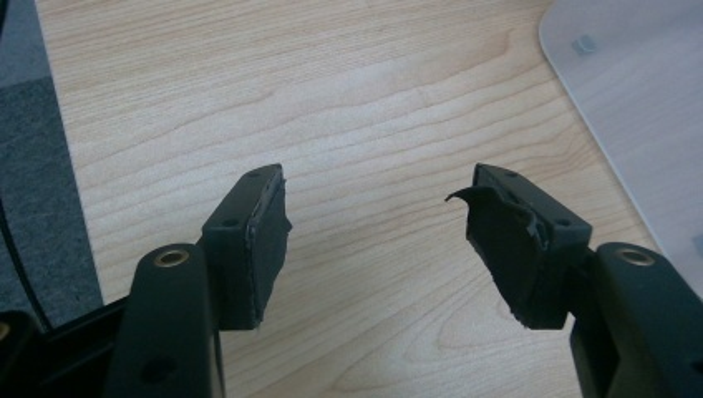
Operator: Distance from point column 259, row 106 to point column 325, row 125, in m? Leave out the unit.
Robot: 0.032
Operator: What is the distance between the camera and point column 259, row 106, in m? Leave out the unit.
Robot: 0.167
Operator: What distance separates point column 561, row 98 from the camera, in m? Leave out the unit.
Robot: 0.189
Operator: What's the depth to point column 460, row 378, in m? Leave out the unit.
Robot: 0.145
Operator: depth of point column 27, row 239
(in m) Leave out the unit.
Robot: 0.747
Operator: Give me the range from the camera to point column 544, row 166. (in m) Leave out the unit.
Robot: 0.176
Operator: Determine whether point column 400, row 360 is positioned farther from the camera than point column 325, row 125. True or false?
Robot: false
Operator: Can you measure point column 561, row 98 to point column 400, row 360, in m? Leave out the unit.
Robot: 0.155
